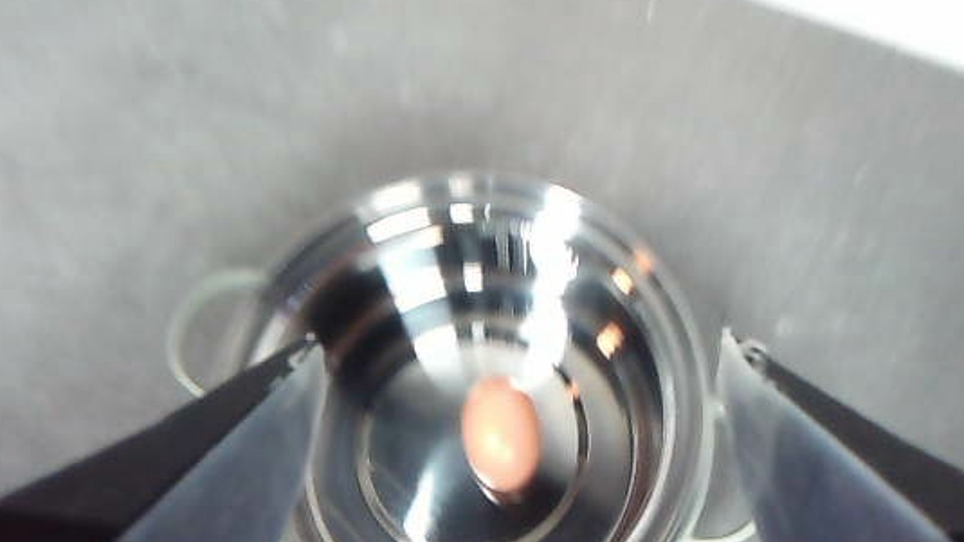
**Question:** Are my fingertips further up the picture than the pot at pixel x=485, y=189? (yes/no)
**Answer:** No.

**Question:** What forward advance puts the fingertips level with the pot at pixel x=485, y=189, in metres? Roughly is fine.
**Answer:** 0.30 metres along the approach axis.

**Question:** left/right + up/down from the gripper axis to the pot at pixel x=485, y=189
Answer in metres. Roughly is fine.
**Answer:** Move 0.03 metres left and 0.08 metres down.

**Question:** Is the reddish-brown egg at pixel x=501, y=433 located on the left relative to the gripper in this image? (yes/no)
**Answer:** Yes.

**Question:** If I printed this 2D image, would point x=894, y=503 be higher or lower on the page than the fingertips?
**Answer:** In the 2D image, point x=894, y=503 appears lower than the fingertips.

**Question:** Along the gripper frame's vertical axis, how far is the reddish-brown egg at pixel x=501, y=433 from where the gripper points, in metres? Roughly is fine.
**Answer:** It's 0.20 metres down in the gripper's frame.

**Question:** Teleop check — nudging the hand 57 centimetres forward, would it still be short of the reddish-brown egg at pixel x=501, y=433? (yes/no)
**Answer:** No.

